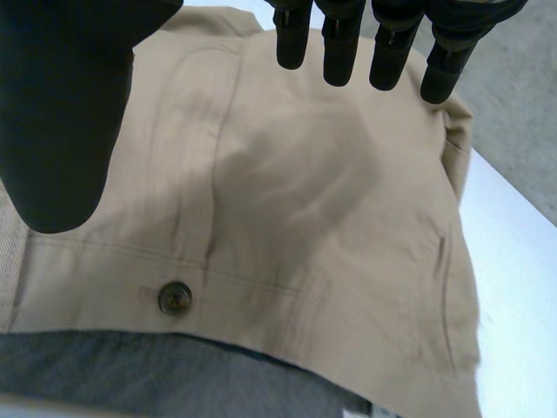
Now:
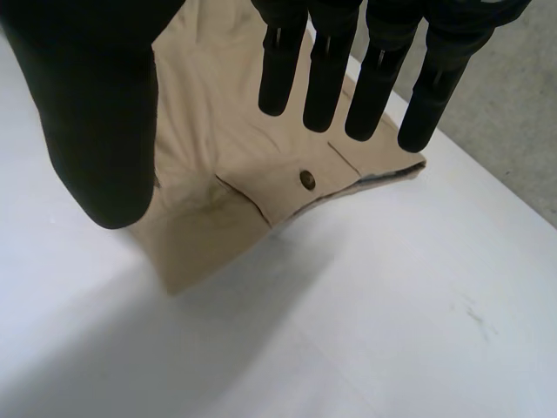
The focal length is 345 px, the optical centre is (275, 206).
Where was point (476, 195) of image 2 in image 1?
[479, 190]
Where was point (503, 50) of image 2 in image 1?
[515, 47]
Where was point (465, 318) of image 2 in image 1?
hidden
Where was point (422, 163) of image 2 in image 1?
hidden
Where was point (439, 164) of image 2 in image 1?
hidden
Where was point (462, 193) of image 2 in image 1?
[466, 188]
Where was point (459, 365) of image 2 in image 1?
hidden
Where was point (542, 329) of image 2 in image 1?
[533, 319]
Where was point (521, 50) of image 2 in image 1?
[533, 47]
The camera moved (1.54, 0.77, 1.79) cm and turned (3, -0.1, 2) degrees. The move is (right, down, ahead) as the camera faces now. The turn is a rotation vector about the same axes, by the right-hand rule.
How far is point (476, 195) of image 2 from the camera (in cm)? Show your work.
In image 1: (479, 190)
Lens distortion: small
Without the rotation = (479, 190) rotated by (-3, 0.1, -2) degrees = (479, 201)
Disparity in y = 201 - 195 = 6 px, too small to triangulate
Estimated depth ≈ 50.3 cm
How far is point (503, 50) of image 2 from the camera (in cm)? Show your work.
In image 1: (515, 47)
Lens distortion: small
Without the rotation = (515, 47) rotated by (-3, 0.1, -2) degrees = (505, 60)
Disparity in y = 60 - 50 = 10 px
Pixels from centre = 60 - 206 = -146 px
Depth = (focal length × move down - pixels from centre × move ahead) / disparity = (345 × 0.77 - (-146) × 1.79) / 10 = (265.65 - (-261.34)) / 10 = 526.99 / 10 = 52.7 cm
